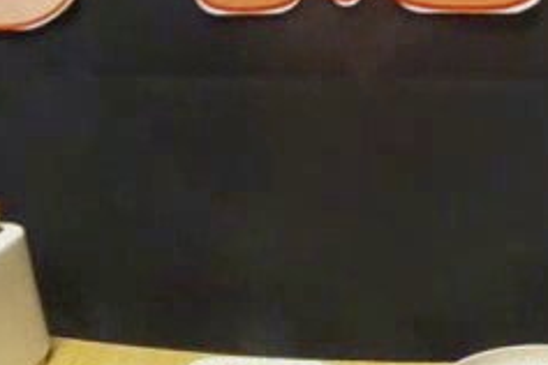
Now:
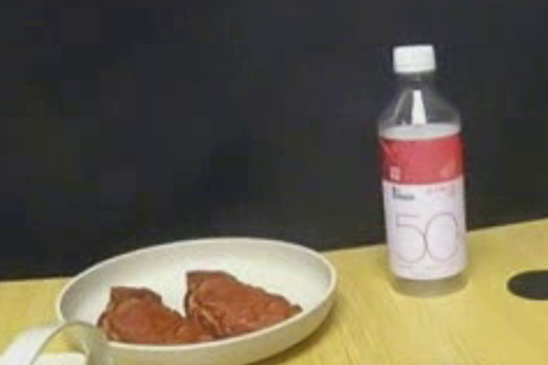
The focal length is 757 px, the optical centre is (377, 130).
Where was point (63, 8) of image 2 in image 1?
[425, 122]
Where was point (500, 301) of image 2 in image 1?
out of view
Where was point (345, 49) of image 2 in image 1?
out of view
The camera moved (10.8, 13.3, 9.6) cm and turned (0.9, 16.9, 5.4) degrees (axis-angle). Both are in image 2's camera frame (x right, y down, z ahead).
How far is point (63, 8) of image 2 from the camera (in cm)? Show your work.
Same point in image 1: (425, 122)
Lens distortion: too large to triangulate
Depth ~ 62.3 cm
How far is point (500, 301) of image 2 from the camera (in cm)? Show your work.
Same point in image 1: out of view, so can't triangulate
Depth ~ 48.2 cm
